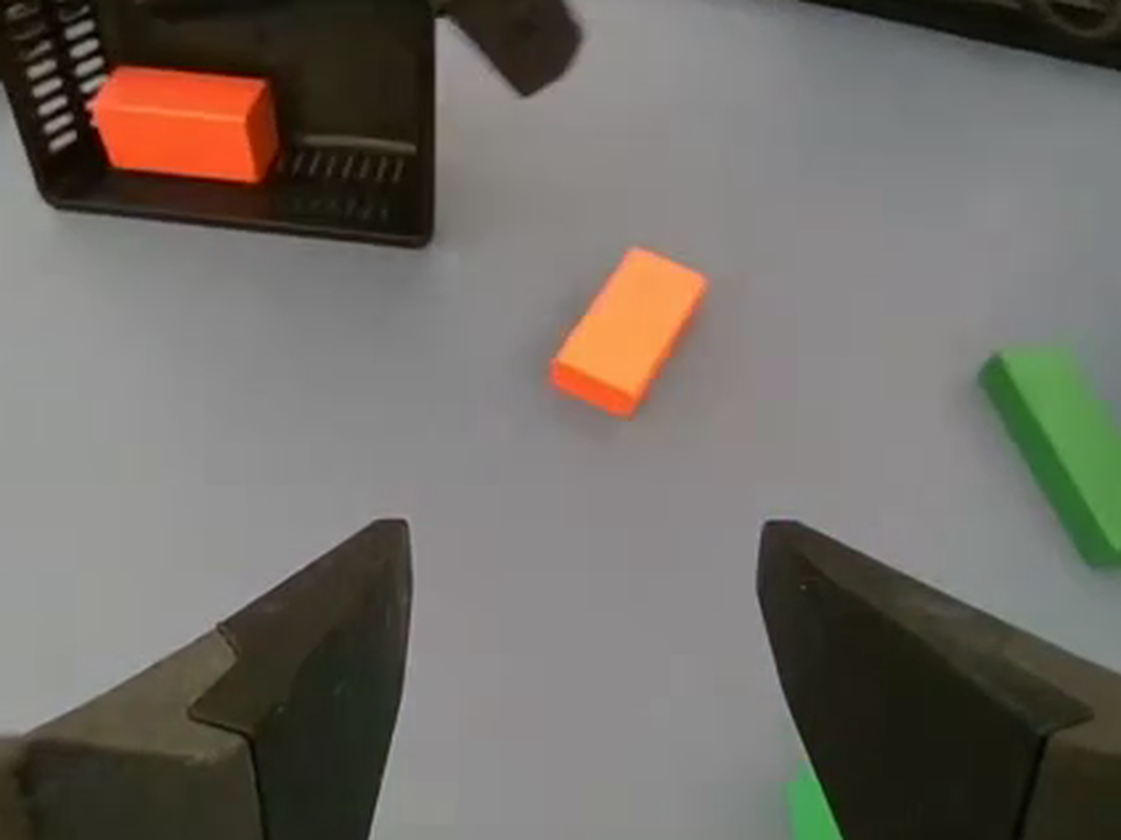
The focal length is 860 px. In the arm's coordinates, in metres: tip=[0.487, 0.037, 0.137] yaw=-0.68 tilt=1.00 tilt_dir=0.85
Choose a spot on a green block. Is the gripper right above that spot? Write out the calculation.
Green block: pixel (1103, 491)
Going straight down, the gripper lands at: (524, 821)
Gap right in the image ≈ 0.177 m
Gap up in the image ≈ 0.088 m
Image right, in the arm's axes = (cos(yaw), sin(yaw)) = (cos(-0.68), sin(-0.68)) = (0.778, -0.629)
Image up, in the arm's axes = (-sin(yaw), cos(yaw)) = (0.629, 0.778)
Move = gap right · image right + gap up · image up = 0.177 · (0.778, -0.629) + 0.088 · (0.629, 0.778) = (0.193, -0.043) m
New position = tip + move = (0.487, 0.037) + (0.193, -0.043) = (0.680, -0.006) m
Distance to move = √(0.193² + (-0.043)²) = 0.198 m
Lined up (within 0.02 m)? 0.198 ≥ 0.02, so no
